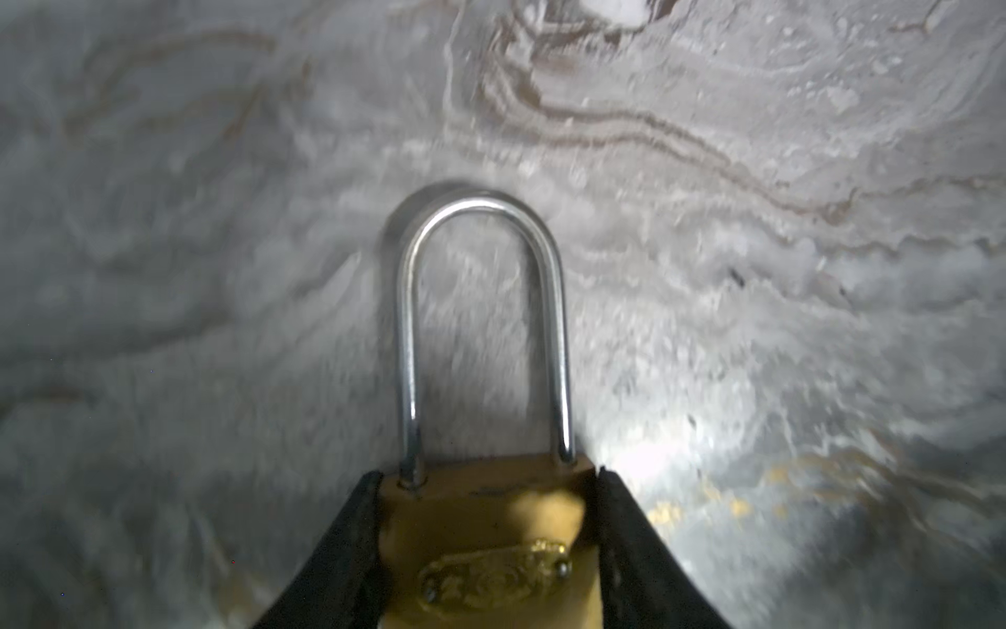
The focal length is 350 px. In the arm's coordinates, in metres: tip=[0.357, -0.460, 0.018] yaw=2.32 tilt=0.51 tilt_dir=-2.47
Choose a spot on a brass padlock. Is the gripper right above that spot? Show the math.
Brass padlock: at (487, 538)
Spot straight below the gripper: (491, 497)
Offset right in the picture ~ -0.001 m
Offset up in the picture ~ -0.004 m
Picture right, in the arm's axes = (cos(yaw), sin(yaw)) = (cos(2.32), sin(2.32)) = (-0.681, 0.732)
Picture up, in the arm's axes = (-sin(yaw), cos(yaw)) = (-0.732, -0.681)
Move = offset right * picture right + offset up * picture up = -0.001 * (-0.681, 0.732) + (-0.004) * (-0.732, -0.681) = (0.004, 0.002) m
New position = tip + move = (0.357, -0.460) + (0.004, 0.002) = (0.361, -0.458) m
Distance to move = sqrt(0.004**2 + 0.002**2) = 0.004 m
Lined up (within 0.02 m)? 0.004 < 0.02, so yes
